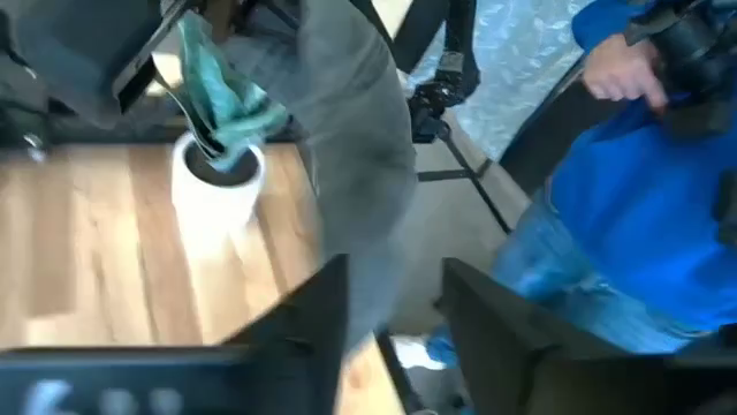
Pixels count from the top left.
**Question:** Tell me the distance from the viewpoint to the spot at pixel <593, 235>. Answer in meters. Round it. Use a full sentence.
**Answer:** In camera coordinates, the spot at pixel <593, 235> has a depth of 0.65 meters.

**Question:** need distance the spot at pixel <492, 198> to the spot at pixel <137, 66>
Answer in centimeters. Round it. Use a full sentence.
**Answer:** The spot at pixel <137, 66> lies at a distance from the spot at pixel <492, 198> of about 226 centimeters.

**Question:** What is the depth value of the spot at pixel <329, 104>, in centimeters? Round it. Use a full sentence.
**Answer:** From the lens, the spot at pixel <329, 104> is about 16 centimeters away.

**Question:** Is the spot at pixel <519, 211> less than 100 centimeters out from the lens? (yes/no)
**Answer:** No.

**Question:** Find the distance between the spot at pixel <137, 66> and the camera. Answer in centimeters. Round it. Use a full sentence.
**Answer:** The estimated depth of the spot at pixel <137, 66> from the camera is 12 centimeters.

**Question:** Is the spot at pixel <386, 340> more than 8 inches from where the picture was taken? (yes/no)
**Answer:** Yes.

